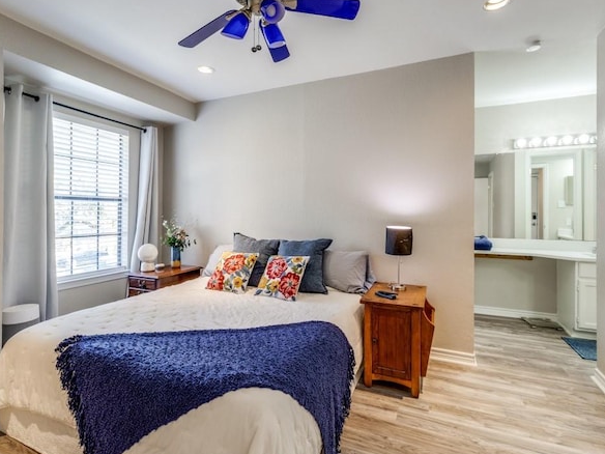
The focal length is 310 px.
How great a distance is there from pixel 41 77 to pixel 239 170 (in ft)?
6.39

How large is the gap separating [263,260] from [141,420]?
1790mm

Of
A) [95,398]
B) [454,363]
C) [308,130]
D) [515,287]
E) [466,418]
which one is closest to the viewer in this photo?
[95,398]

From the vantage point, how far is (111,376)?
56.2 inches

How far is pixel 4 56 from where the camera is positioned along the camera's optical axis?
2.34 m

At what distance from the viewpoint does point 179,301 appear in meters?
2.48

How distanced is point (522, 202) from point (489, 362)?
224cm

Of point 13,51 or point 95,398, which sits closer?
point 95,398

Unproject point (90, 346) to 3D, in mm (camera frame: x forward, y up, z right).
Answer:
(1591, -606, -1074)

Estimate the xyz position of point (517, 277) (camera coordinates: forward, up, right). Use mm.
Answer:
(3975, -646, 2784)

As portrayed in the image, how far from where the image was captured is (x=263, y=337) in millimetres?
1728

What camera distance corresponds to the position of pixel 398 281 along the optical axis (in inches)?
115

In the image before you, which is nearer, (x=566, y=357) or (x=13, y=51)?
(x=13, y=51)

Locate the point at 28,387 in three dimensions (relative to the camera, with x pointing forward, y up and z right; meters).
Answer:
(1.69, -0.86, -1.47)

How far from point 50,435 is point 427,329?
7.92 feet

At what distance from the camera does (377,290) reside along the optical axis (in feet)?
8.74

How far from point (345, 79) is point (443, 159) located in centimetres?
130

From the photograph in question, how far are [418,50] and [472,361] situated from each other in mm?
2797

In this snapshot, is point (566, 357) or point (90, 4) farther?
point (566, 357)

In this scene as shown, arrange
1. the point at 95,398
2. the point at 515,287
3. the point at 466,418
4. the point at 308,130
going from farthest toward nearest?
1. the point at 515,287
2. the point at 308,130
3. the point at 466,418
4. the point at 95,398

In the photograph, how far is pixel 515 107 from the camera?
394 centimetres

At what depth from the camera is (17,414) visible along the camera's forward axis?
1.83 m

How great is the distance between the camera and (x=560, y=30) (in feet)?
7.70
